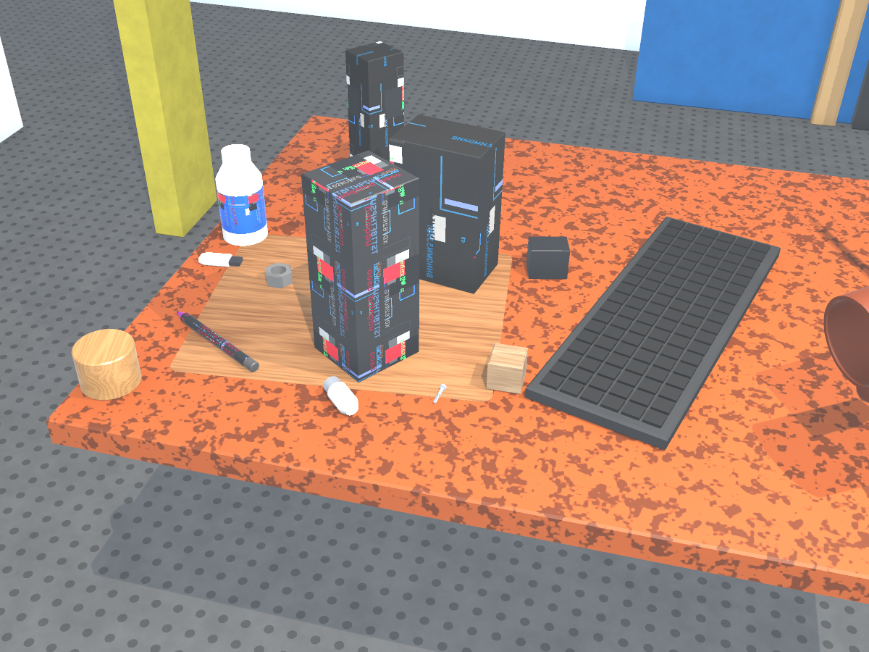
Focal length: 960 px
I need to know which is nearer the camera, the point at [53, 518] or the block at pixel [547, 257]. block at pixel [547, 257]
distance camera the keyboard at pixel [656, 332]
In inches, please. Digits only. 35.7
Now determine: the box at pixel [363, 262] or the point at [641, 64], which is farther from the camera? point at [641, 64]
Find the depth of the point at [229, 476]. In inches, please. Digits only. 31.8
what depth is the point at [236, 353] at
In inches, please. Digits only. 34.8
